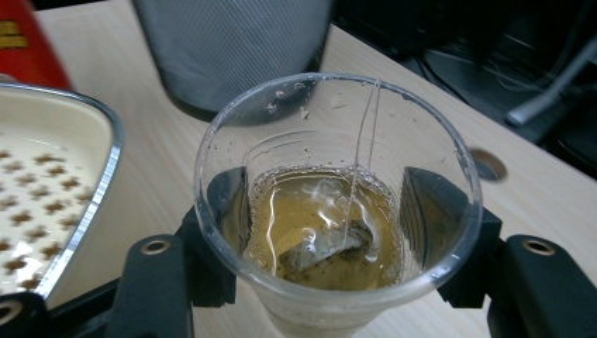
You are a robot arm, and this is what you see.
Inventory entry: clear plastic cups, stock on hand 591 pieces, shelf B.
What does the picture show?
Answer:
A gripper's black fingers are on either side of a clear plastic cup of yellowish-brown liquid on a light wood-look table, with a dark mesh container behind it and a cream tray to the left.
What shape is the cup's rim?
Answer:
Round
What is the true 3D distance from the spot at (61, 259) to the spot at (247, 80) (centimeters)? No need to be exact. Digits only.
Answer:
23
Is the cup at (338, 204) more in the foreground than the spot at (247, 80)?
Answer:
yes
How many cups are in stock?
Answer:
591 pieces
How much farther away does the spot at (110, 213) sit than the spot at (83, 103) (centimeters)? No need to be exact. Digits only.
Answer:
11
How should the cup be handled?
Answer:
Grip gently and keep it upright
